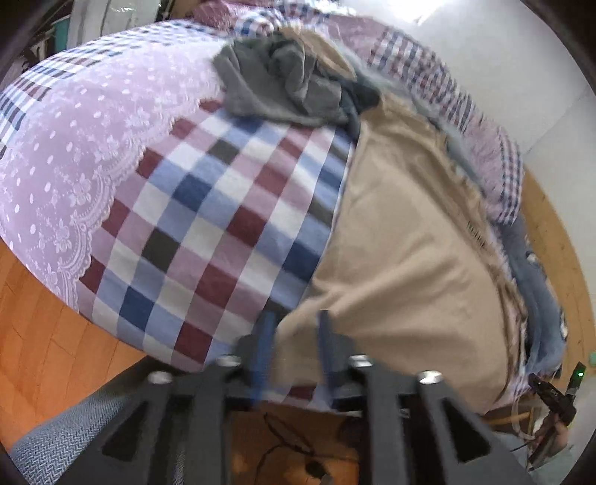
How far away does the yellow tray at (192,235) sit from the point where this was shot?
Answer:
Not visible.
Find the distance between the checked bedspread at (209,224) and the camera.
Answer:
Roughly 15.6 cm.
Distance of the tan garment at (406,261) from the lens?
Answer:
Roughly 21.9 cm.
